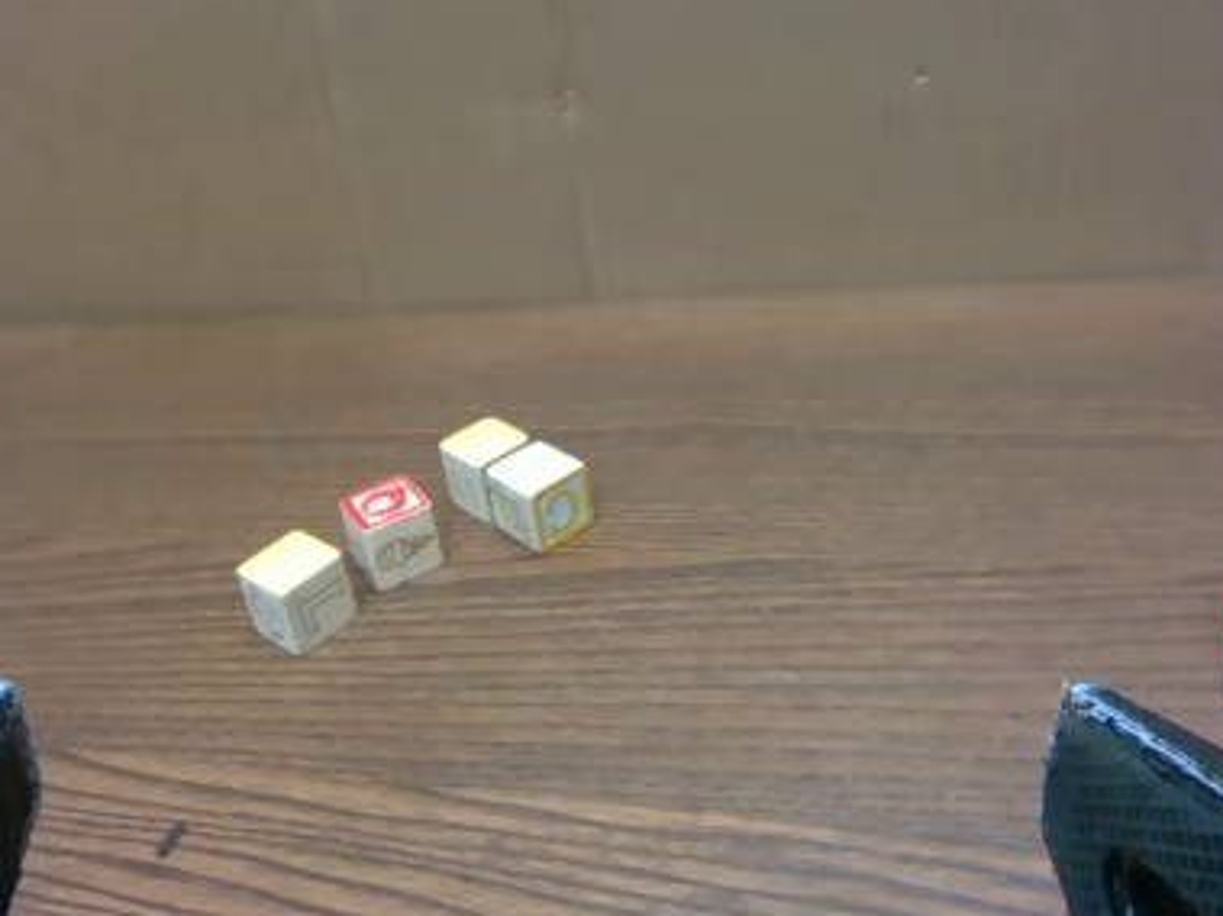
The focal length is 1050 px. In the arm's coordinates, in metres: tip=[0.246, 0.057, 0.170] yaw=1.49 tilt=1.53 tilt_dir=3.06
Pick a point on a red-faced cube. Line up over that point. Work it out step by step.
Red-faced cube: pixel (388, 520)
Going straight down, the gripper lands: below the picture
Gap right in the picture ≈ -0.083 m
Gap up in the picture ≈ 0.271 m
Picture right, in the arm's axes = (cos(yaw), sin(yaw)) = (cos(1.49), sin(1.49)) = (0.081, 0.997)
Picture up, in the arm's axes = (-sin(yaw), cos(yaw)) = (-0.997, 0.081)
Move = gap right × picture right + gap up × picture up = -0.083 × (0.081, 0.997) + 0.271 × (-0.997, 0.081) = (-0.277, -0.061) m
New position = tip + move = (0.246, 0.057) + (-0.277, -0.061) = (-0.031, -0.004) m
Length of the move = √((-0.277)² + (-0.061)²) = 0.284 m
Lined up before moving (within 0.02 m)? 0.284 ≥ 0.02, so no
